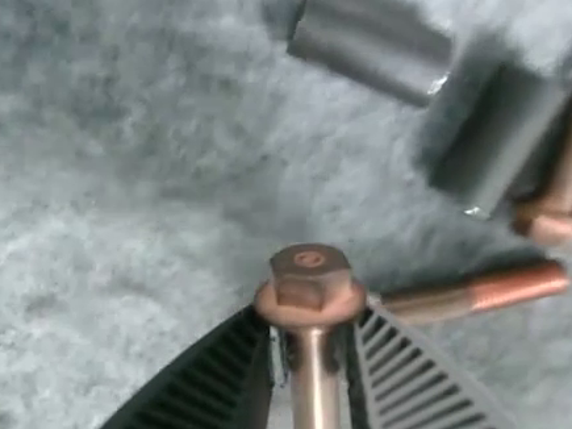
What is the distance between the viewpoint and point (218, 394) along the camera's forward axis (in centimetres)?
10.1

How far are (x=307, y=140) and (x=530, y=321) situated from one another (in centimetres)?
7.9

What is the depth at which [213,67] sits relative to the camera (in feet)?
0.461

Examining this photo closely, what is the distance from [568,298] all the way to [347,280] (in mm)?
82

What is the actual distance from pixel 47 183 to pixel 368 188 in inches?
3.03

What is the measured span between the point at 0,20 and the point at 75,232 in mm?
50

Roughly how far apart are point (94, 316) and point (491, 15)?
122mm

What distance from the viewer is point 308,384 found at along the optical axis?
11.2 cm

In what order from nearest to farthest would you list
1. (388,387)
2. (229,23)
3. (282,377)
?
(388,387) → (282,377) → (229,23)

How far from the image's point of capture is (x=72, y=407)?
158 millimetres

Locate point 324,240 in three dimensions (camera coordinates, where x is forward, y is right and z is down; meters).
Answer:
(0.151, 0.010, 0.007)

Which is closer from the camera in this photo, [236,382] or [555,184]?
[236,382]

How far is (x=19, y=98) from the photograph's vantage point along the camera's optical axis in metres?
0.141

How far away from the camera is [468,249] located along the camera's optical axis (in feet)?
0.501

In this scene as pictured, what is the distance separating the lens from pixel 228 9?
13.8 cm

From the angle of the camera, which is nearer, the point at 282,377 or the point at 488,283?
the point at 282,377

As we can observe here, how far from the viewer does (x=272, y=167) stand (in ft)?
0.480

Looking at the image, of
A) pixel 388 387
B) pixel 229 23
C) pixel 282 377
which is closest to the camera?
pixel 388 387

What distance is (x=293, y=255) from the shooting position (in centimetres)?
11.4

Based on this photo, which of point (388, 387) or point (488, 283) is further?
point (488, 283)

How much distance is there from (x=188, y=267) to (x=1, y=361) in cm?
5.2

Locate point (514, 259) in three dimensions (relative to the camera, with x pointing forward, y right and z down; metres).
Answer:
(0.154, 0.061, 0.012)

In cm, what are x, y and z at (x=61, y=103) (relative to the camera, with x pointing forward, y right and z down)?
(14.1, -5.1, -2.5)
